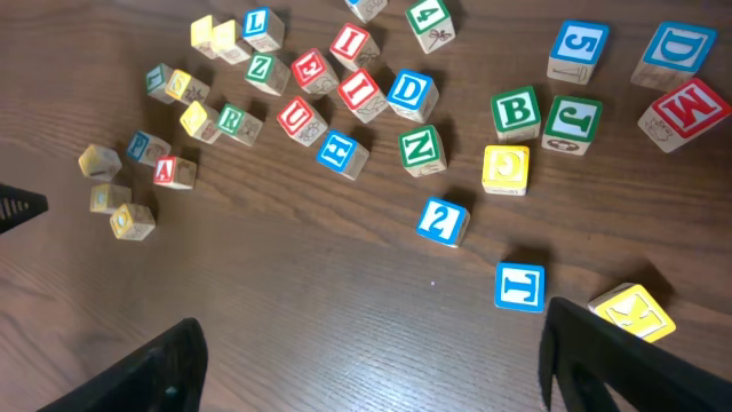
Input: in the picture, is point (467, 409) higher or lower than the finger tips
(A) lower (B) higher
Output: A
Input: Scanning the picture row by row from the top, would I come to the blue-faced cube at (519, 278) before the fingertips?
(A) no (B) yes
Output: B
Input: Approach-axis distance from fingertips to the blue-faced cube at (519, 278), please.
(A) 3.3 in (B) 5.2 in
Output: B
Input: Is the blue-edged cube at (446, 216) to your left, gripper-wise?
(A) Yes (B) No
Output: B
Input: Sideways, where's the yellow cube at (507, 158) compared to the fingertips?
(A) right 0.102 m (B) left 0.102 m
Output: A
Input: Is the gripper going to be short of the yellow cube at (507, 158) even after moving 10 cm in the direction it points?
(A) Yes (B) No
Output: A
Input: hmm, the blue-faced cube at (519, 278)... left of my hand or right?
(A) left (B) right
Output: B
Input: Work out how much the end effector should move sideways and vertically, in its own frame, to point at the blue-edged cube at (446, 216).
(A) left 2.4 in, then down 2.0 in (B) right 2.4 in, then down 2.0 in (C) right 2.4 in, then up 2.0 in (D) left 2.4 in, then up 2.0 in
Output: B
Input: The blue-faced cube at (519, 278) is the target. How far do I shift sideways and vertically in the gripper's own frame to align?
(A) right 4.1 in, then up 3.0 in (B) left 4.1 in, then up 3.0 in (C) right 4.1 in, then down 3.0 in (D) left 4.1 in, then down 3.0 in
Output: C
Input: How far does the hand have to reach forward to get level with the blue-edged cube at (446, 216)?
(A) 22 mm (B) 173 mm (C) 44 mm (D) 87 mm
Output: B
